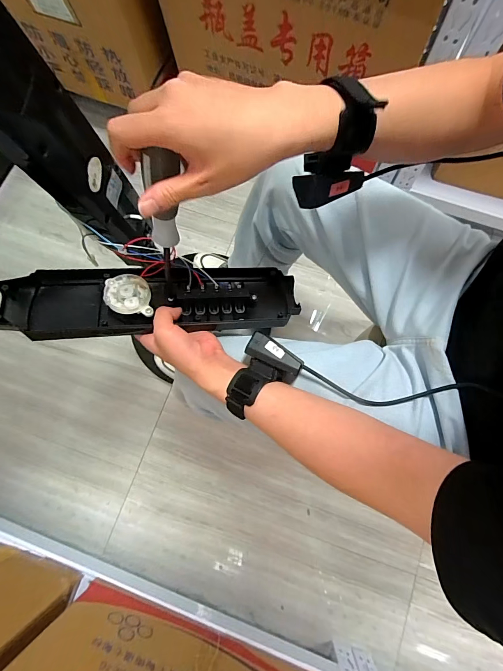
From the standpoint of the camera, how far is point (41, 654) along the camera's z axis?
0.560 meters

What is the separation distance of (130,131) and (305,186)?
15.3 centimetres

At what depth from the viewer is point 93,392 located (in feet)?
3.332

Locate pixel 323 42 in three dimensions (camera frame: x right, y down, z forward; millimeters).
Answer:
(154, -608, 674)

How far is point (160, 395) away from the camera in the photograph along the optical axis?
0.988m

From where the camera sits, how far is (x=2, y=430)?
39.53 inches

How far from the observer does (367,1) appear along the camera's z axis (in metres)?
0.564

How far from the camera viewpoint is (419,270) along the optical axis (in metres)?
0.433

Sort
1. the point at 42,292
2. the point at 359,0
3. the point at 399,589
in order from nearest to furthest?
the point at 42,292 < the point at 359,0 < the point at 399,589

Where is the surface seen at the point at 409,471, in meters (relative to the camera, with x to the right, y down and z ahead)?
(0.131, 0.112, 0.259)

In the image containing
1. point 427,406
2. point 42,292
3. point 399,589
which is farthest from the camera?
point 399,589

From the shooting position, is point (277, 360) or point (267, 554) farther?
point (267, 554)

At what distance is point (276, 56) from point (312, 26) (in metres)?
0.121

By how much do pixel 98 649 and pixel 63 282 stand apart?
2.049ft

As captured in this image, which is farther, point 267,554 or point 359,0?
point 267,554

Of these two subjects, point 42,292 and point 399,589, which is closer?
point 42,292

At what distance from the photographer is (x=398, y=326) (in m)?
0.444

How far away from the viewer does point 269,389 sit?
1.184 feet

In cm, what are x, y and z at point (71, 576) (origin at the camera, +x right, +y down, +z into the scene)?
(-38.5, 52.5, 75.9)

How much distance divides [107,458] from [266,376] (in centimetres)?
78.0

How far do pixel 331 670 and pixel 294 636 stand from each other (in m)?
0.126

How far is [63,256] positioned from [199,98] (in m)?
1.060

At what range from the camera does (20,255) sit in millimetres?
1172
